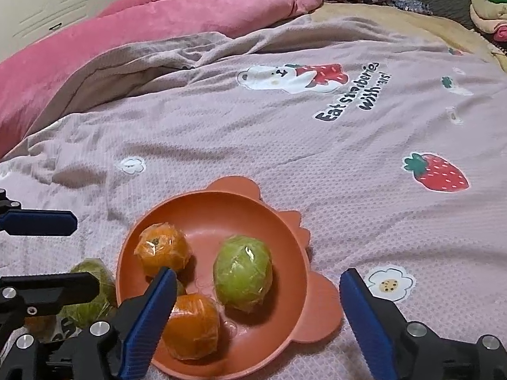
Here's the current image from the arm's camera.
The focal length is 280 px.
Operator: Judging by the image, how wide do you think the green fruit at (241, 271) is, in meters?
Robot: 0.038 meters.
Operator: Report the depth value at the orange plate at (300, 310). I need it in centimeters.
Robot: 15.7 centimeters.
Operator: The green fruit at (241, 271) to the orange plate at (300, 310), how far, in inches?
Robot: 1.7 inches.
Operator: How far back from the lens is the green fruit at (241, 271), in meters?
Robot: 0.166 meters.
